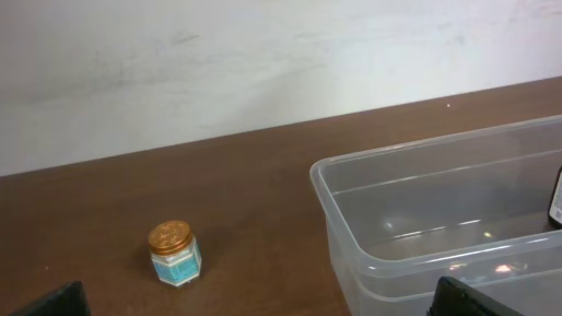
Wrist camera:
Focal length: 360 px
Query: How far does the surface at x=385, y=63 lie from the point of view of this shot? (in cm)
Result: Roughly 61.4 cm from the viewpoint.
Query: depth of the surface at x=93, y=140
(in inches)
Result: Somewhere near 23.0 in.
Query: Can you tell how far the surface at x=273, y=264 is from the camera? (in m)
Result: 0.337 m.
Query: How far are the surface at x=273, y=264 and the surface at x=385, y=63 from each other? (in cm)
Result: Close to 42.1 cm.
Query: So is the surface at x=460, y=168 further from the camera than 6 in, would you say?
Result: yes
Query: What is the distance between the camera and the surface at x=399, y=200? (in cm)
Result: Around 33.3 cm.
